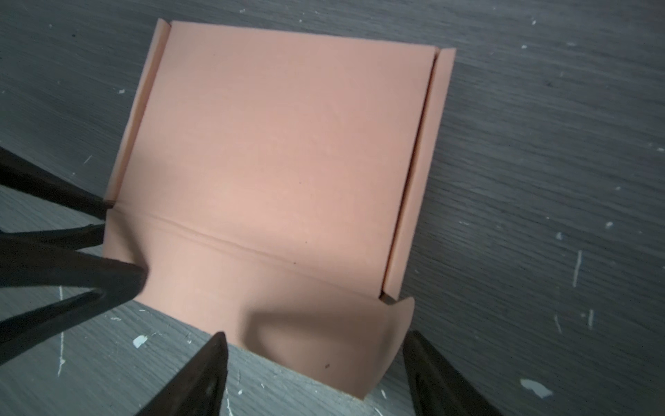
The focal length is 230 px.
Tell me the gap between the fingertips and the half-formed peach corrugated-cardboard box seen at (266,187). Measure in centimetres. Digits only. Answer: 6.5
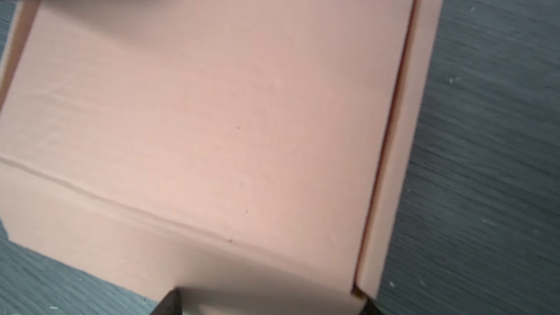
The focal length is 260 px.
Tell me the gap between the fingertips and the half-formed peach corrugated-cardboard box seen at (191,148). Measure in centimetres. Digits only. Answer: 5.8
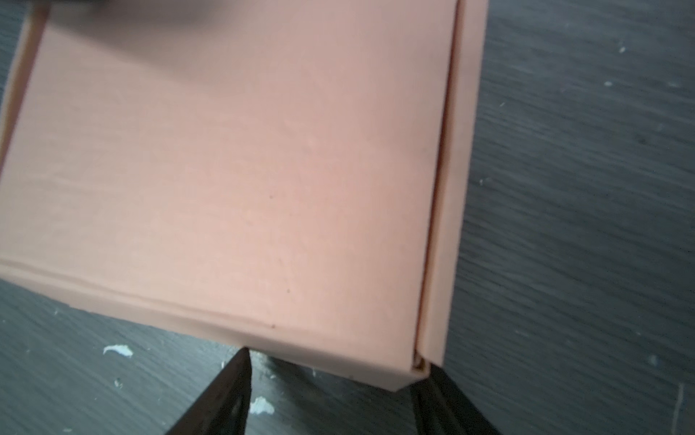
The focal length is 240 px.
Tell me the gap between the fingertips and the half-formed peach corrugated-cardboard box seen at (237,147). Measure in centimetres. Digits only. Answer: 7.9
